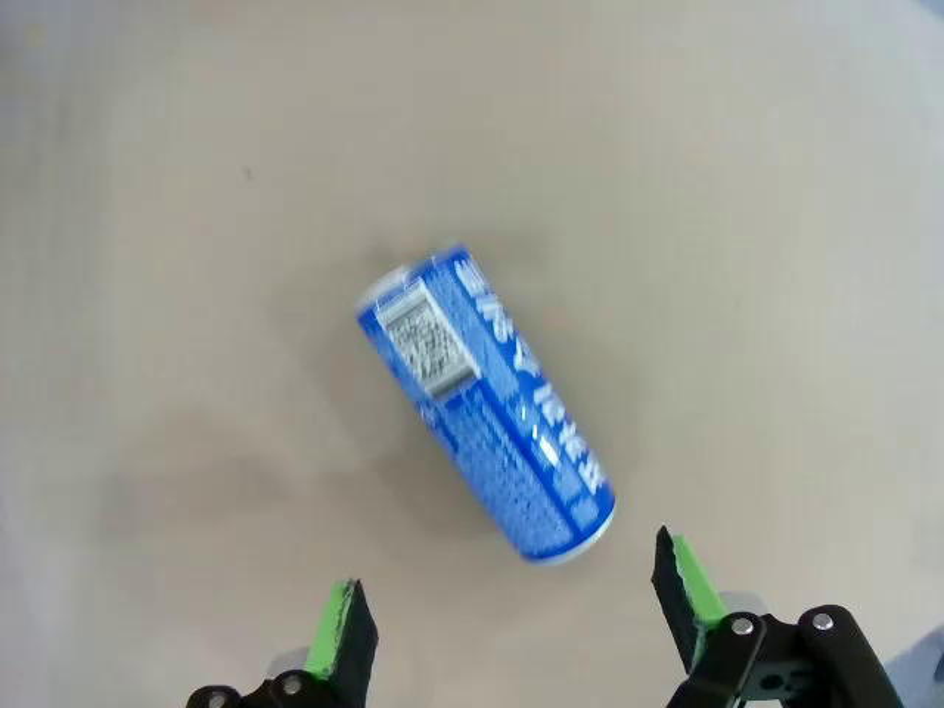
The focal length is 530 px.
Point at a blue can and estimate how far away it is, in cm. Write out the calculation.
Pixel: (434, 317)
Edges: (440, 441), (543, 376)
Apparent span = sqrt((543 - 440)^2 + (441 - 376)^2) = 122 px
True span ≈ 4.9 cm
Depth = focal length * true span / apparent span = 530 * 4.9 / 122 = 21.3 cm
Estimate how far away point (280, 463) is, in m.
0.24
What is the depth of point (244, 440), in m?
0.23
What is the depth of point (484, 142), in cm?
24.1
